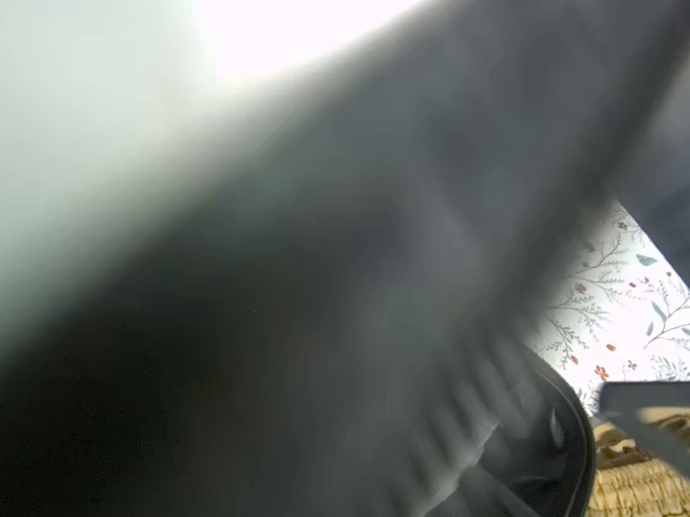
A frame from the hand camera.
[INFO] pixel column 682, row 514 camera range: 43 centimetres.
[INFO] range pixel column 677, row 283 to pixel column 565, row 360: 24 centimetres.
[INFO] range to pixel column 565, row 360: 53 centimetres.
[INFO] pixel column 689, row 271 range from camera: 72 centimetres.
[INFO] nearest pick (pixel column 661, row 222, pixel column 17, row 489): Pixel column 17, row 489.
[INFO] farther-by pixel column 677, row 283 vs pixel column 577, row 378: 13 centimetres.
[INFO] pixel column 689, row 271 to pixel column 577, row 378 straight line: 33 centimetres.
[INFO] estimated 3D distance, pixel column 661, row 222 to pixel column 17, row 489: 87 centimetres.
